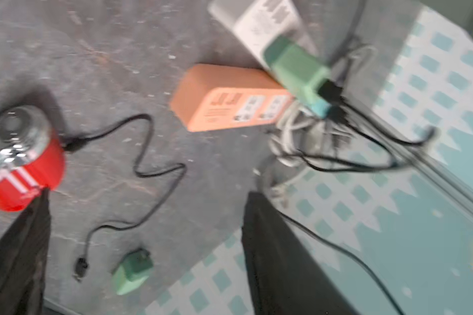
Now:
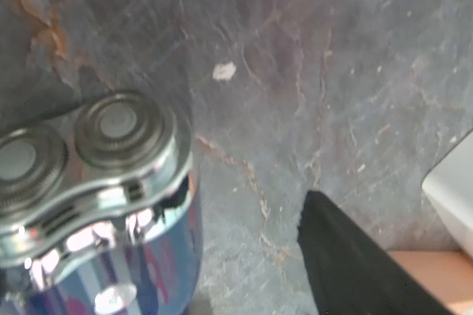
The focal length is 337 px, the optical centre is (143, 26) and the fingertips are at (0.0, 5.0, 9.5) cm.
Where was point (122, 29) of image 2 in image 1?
out of view
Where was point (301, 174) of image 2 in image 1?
out of view
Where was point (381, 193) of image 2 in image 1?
[176, 14]
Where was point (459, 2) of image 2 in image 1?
out of view
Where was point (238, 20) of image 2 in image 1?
out of view
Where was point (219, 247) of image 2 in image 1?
[45, 46]
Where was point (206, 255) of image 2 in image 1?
[34, 52]
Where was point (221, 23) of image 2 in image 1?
out of view
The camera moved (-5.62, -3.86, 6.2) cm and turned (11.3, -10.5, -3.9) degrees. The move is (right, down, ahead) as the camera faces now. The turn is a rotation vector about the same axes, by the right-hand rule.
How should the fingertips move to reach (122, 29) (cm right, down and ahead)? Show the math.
Same point in image 1: out of view, so can't triangulate
Depth by eye ≈ 8.8 cm
Right of the camera = (x − centre x) × depth / focal length = (122 − 143) × 8.8 / 337 = -0.5 cm
Down from the camera = (y − centre y) × depth / focal length = (29 − 26) × 8.8 / 337 = 0.1 cm
From the fingertips = (right, down, depth) − fingertips = (-0.5, 0.1, 8.8) − (0.0, 5.0, 9.5) = (-0.5, -4.9, -0.7) cm
Between the fingers? no
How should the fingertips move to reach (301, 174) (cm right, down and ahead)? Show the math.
Same point in image 1: out of view, so can't triangulate
Depth by eye ≈ 14.2 cm
Right of the camera ≈ 6.7 cm
Down from the camera ≈ 5.9 cm
From the fingertips = (right, down, depth) − fingertips = (6.7, 5.9, 14.2) − (0.0, 5.0, 9.5) = (6.7, 0.9, 4.7) cm
Between the fingers? no
